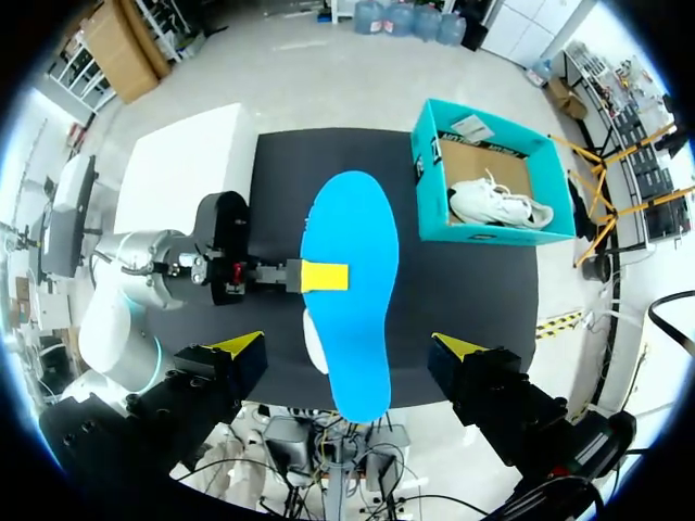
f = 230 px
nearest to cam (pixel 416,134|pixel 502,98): pixel 416,134
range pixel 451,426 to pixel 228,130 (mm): 1927
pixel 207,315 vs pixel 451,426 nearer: pixel 207,315
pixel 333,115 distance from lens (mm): 1369
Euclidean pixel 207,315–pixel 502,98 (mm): 2633
